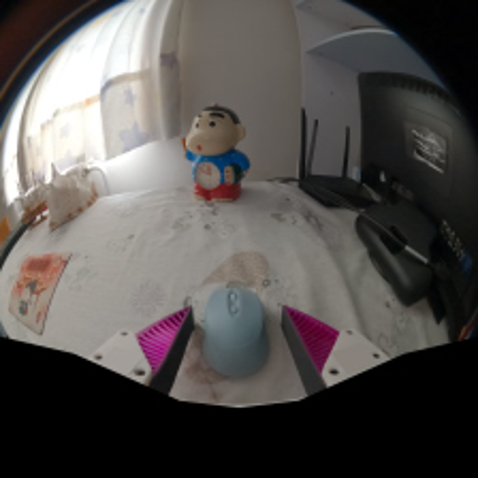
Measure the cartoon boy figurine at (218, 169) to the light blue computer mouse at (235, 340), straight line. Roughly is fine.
32 cm.
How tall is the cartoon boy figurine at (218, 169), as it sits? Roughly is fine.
20 cm.
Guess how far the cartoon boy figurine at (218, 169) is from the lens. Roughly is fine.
37 cm.
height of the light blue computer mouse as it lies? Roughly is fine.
3 cm.
